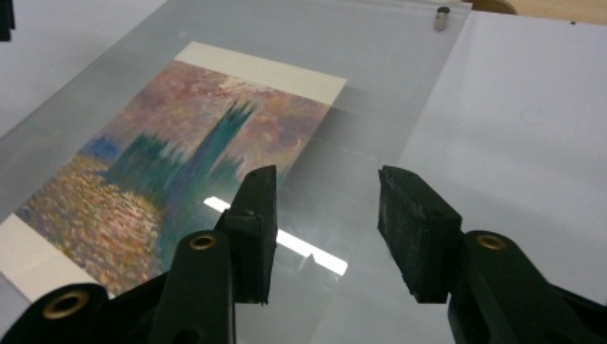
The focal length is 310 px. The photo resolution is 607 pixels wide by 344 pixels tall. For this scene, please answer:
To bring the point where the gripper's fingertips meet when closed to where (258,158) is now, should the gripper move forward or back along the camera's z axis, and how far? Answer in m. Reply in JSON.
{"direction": "forward", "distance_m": 0.051}

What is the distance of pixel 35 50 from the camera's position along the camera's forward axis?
0.344 meters

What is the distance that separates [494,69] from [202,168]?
185 mm

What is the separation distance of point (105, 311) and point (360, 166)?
0.503ft

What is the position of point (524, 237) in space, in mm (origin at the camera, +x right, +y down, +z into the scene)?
(110, 32, 153)

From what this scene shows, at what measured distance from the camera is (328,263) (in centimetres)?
17.1

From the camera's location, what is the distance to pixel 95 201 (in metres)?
0.169

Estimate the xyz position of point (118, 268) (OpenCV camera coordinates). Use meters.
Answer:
(-0.088, 0.046, 0.147)

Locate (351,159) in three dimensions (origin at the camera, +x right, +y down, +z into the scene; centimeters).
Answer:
(3.0, -0.7, 19.2)

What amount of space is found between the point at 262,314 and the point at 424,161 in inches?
4.92

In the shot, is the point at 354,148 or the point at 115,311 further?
the point at 354,148

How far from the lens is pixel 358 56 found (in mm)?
225

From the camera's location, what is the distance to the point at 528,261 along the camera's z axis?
0.198 ft

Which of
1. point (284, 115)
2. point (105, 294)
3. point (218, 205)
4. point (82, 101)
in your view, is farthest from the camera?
point (82, 101)

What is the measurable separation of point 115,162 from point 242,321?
0.117m

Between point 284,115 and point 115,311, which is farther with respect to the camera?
point 284,115

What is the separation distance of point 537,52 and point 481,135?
6.7cm

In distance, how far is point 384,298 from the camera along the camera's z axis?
157 millimetres

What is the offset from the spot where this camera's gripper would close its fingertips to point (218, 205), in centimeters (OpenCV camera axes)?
(-5.0, 1.0, 3.9)

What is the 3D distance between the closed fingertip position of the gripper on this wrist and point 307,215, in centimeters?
7.6

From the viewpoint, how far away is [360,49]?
228mm

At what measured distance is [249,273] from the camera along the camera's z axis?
0.073 meters

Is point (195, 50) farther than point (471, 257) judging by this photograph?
Yes

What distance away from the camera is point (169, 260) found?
145 millimetres

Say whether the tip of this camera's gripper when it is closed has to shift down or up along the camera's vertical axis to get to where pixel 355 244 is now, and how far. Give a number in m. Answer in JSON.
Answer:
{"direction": "down", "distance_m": 0.033}

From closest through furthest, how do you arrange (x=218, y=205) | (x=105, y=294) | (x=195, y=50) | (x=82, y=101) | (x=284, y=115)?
(x=105, y=294) → (x=218, y=205) → (x=284, y=115) → (x=195, y=50) → (x=82, y=101)

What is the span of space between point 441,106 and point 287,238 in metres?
0.124
